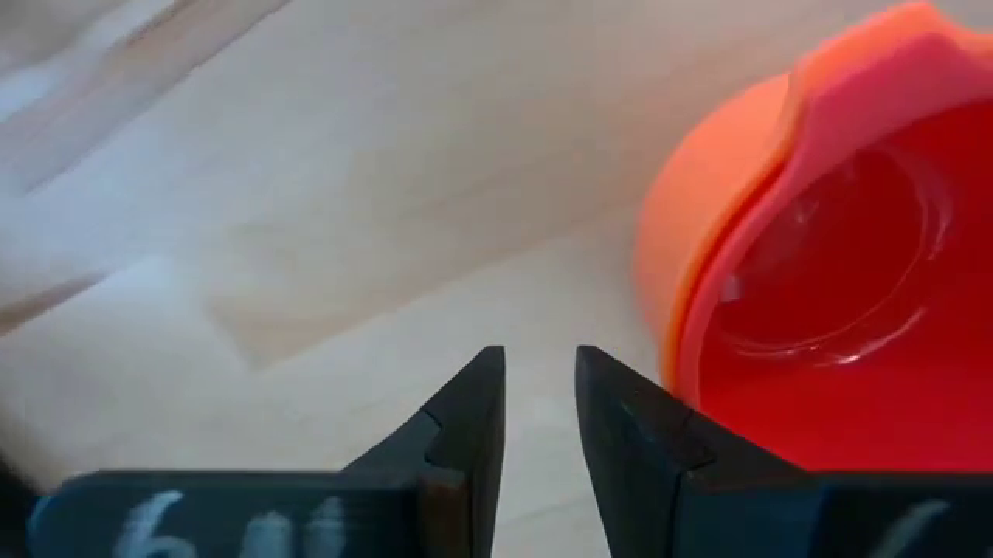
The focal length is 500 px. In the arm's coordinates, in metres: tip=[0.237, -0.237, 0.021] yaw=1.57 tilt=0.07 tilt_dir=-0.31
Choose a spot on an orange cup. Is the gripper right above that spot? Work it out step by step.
Orange cup: pixel (815, 258)
Spot straight below the gripper: (539, 305)
Offset right in the picture ≈ 0.068 m
Offset up in the picture ≈ 0.016 m
Picture right, in the arm's axes = (cos(yaw), sin(yaw)) = (cos(1.57), sin(1.57)) = (0.001, 1.000)
Picture up, in the arm's axes = (-sin(yaw), cos(yaw)) = (-1.000, 0.001)
Move = offset right × picture right + offset up × picture up = 0.068 × (0.001, 1.000) + 0.016 × (-1.000, 0.001) = (-0.016, 0.068) m
Target = tip + move = (0.237, -0.237) + (-0.016, 0.068) = (0.221, -0.169) m
Length of the move = √((-0.016)² + 0.068²) = 0.070 m
Lined up (within 0.02 m)? 0.070 ≥ 0.02, so no
